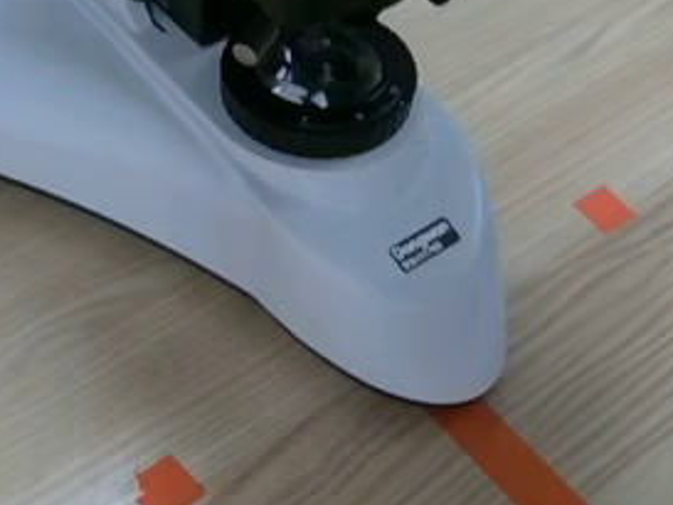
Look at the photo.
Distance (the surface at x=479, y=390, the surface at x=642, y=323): 8.3cm
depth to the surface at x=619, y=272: 39.4cm
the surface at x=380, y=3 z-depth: 21.1cm
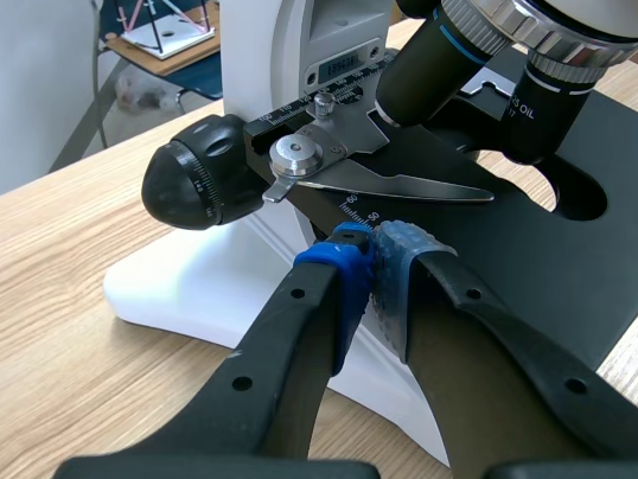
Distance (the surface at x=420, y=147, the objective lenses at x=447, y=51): 4.3cm
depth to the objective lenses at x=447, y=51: 13.1cm
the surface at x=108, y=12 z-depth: 113.0cm
